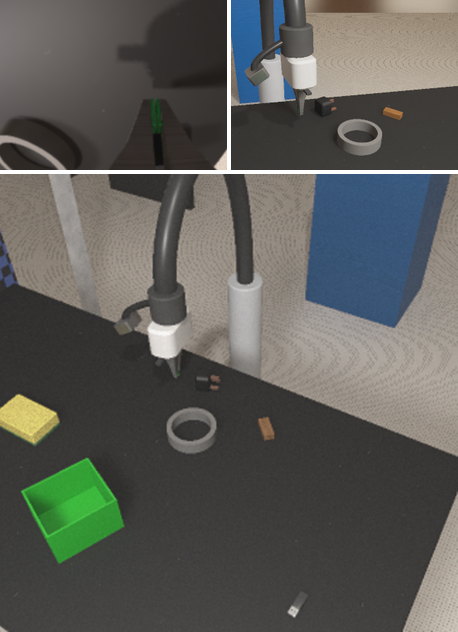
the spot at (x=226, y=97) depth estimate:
14 centimetres
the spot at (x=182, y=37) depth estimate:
12 centimetres
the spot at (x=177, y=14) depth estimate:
11 centimetres
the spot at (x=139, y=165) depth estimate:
8 centimetres
